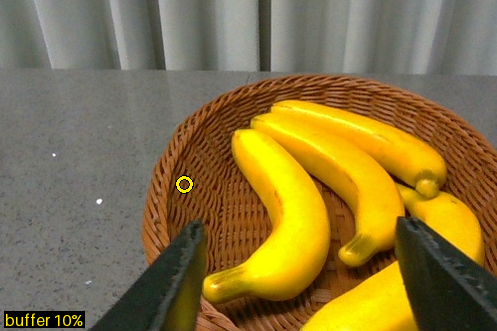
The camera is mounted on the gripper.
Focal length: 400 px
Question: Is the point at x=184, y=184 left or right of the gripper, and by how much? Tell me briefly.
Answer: The arm's lateral step to align the jaws with the point at x=184, y=184 is 63mm left.

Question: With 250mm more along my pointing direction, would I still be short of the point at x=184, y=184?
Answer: Nope

